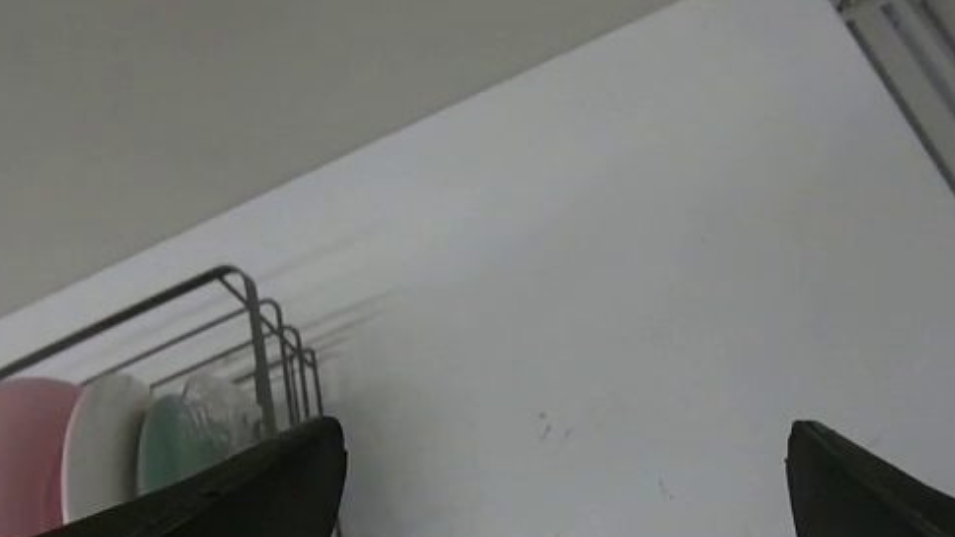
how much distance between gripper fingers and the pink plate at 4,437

378 mm.

